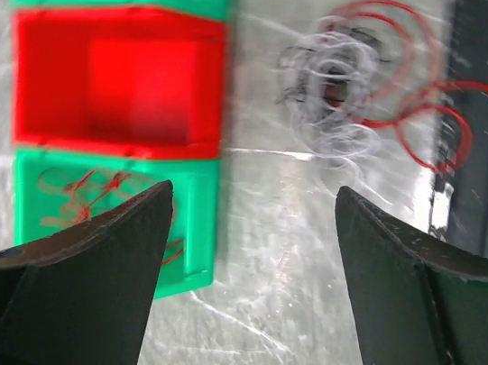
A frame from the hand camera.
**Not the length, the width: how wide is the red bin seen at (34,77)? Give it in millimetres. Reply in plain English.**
117 millimeters or so.

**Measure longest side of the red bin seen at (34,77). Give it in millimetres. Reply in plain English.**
Around 183 millimeters, longest side.

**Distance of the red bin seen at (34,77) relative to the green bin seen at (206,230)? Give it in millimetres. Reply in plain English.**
Looks like 211 millimeters.

